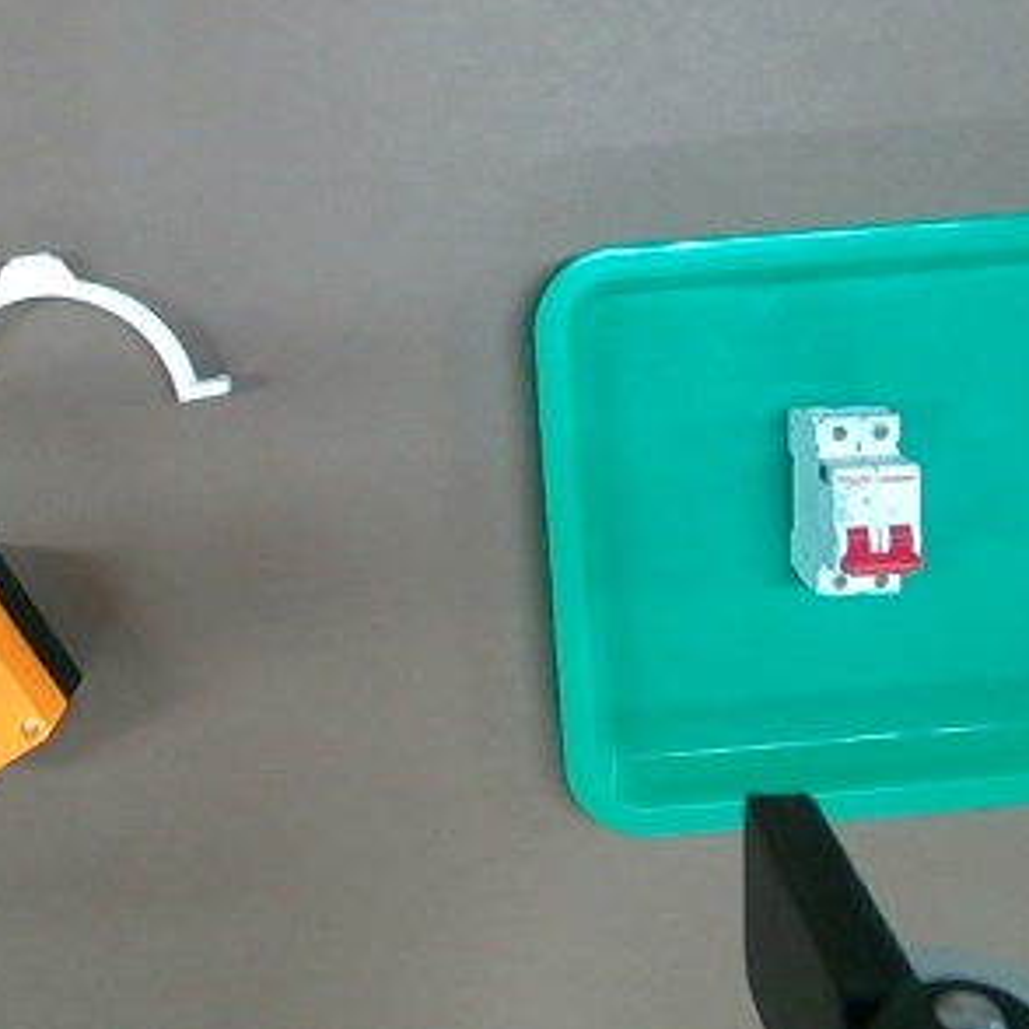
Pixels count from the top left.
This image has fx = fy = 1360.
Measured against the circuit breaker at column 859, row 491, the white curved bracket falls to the left in the image.
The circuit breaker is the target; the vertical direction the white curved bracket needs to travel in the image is down.
